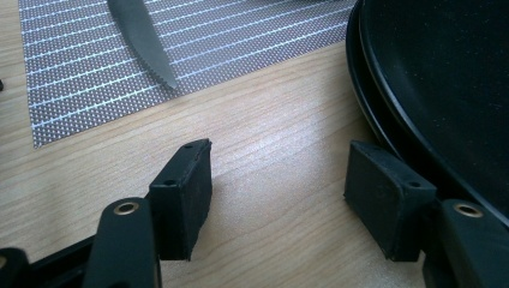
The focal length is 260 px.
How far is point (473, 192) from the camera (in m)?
0.062
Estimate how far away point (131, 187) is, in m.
0.107
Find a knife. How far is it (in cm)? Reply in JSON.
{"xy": [141, 36], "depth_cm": 14.8}
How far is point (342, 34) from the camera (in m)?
0.161
